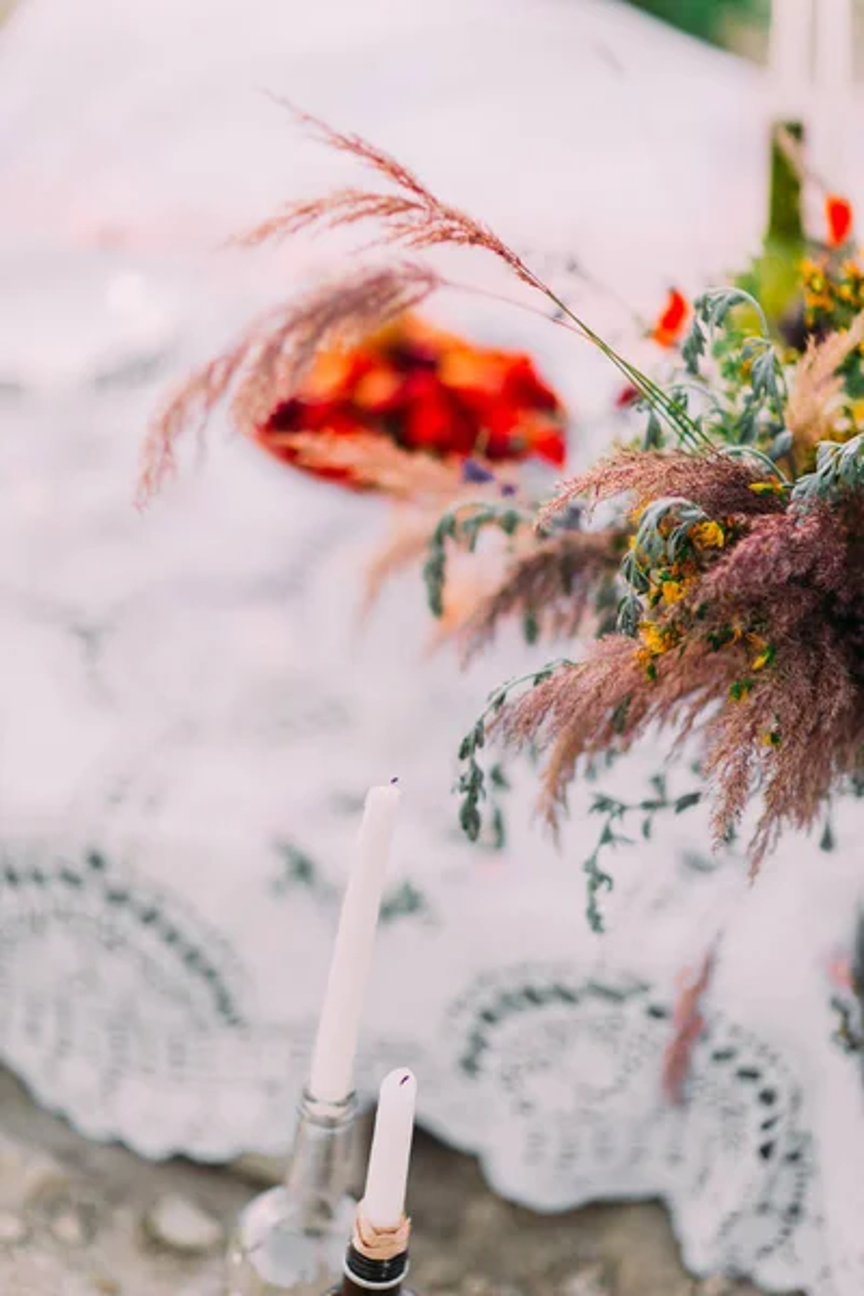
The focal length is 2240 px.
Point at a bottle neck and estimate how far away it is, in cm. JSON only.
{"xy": [320, 1158], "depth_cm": 129.0}
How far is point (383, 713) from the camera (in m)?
1.793
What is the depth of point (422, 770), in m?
1.723
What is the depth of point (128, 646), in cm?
186.2
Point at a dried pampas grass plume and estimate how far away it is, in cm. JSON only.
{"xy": [281, 357], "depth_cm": 131.5}
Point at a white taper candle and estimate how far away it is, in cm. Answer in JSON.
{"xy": [353, 951], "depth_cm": 123.6}
